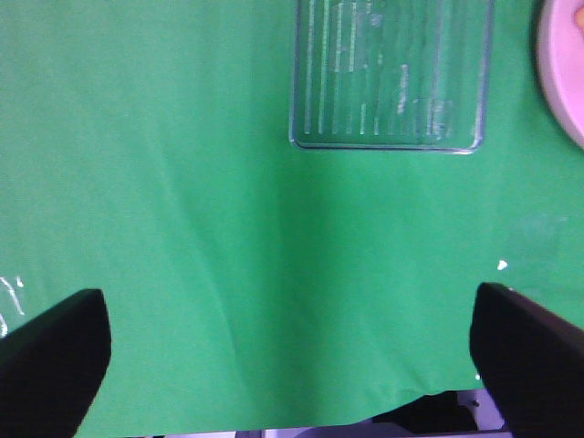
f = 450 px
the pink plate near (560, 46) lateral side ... right
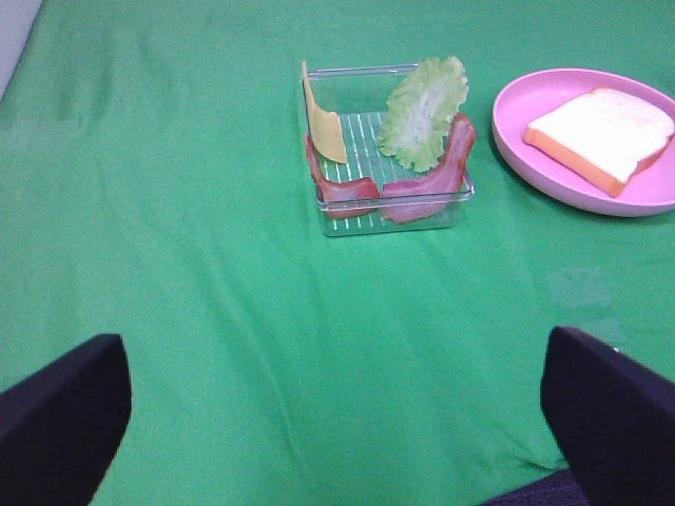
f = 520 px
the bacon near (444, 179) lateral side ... right
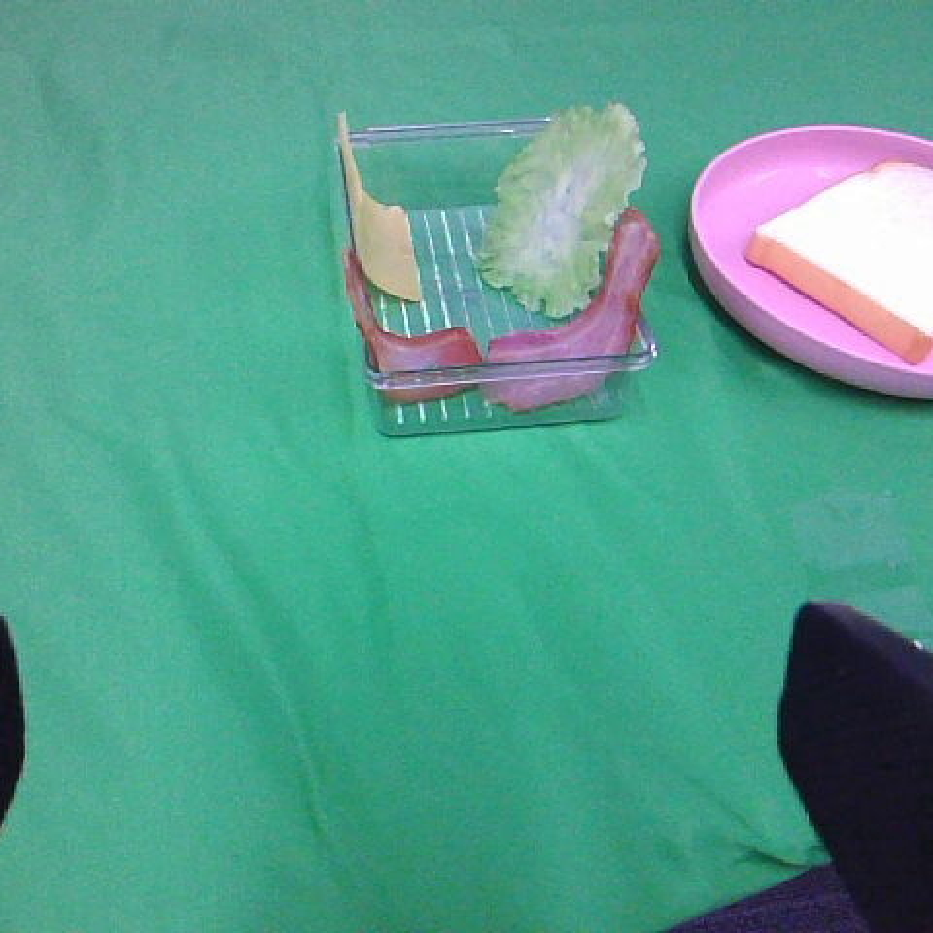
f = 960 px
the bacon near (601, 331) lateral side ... right
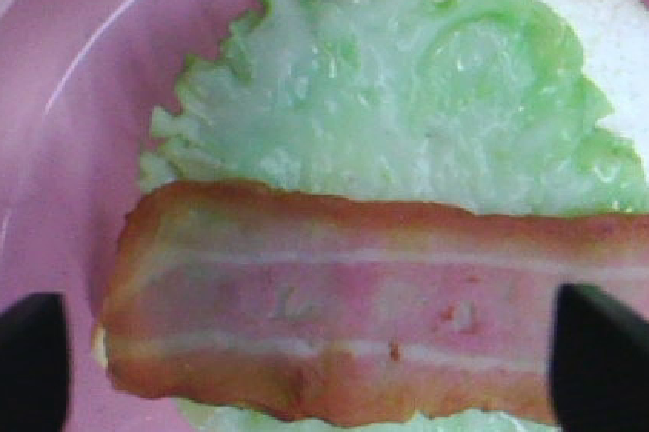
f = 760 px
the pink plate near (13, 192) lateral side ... left
